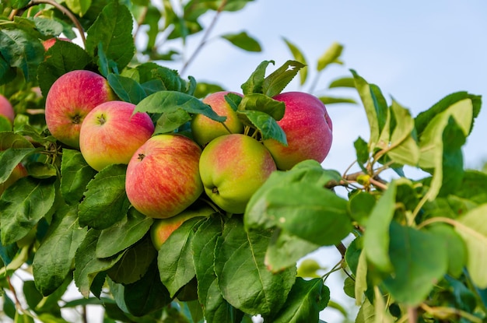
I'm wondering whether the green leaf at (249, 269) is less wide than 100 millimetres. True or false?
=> True.
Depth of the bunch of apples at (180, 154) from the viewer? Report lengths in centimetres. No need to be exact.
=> Approximately 77 centimetres.
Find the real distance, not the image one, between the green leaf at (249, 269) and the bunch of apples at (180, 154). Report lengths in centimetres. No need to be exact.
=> Around 12 centimetres.
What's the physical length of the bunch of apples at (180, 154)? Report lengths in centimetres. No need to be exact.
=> Probably 23 centimetres.
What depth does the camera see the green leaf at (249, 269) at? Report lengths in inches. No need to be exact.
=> I'd say 29 inches.
